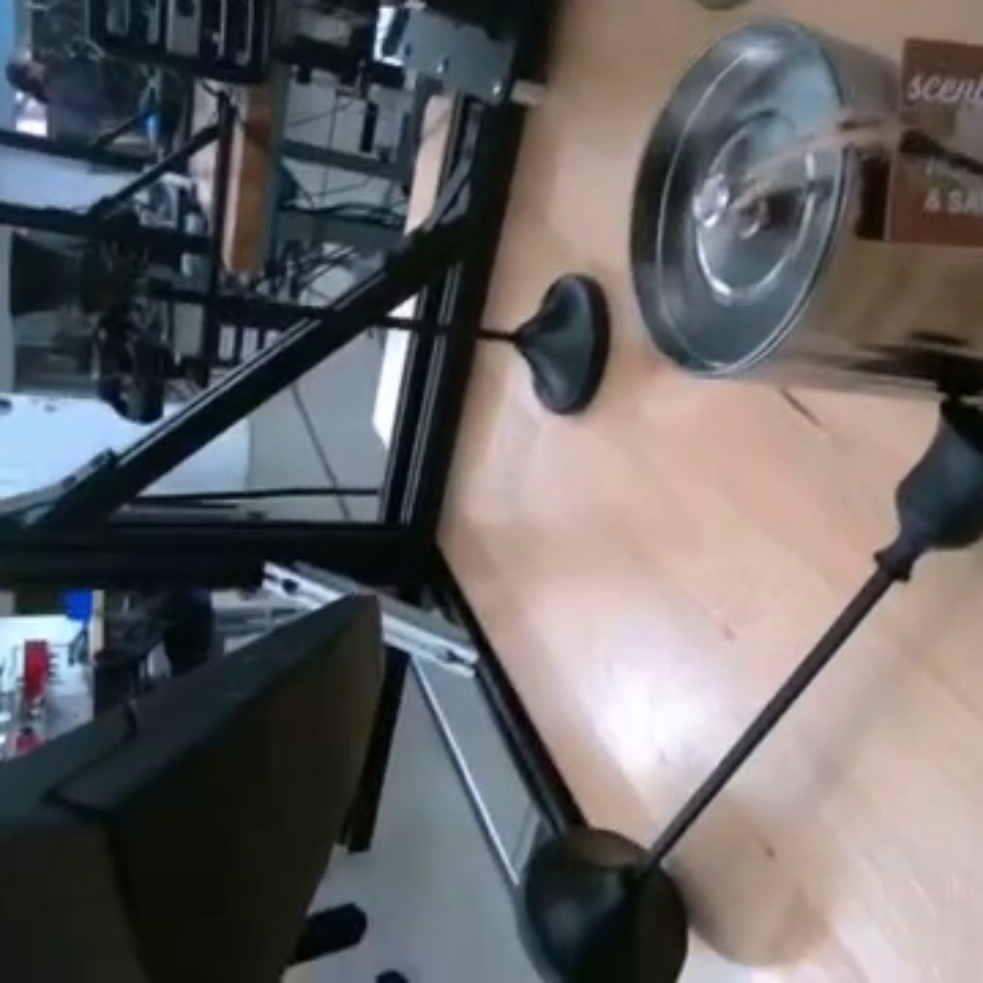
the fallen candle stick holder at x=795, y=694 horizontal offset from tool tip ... 4.4 centimetres right.
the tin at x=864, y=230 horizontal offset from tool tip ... 3.5 centimetres right.
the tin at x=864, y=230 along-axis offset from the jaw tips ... 7.3 centimetres.
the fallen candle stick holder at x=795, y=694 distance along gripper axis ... 13.2 centimetres.
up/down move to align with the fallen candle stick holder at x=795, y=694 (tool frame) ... 9.6 centimetres down.
